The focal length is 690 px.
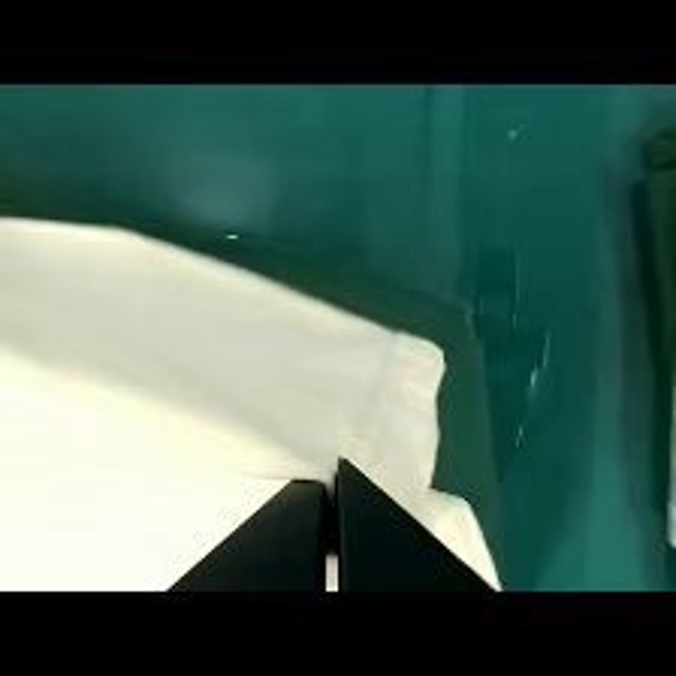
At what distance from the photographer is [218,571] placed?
4.29 inches
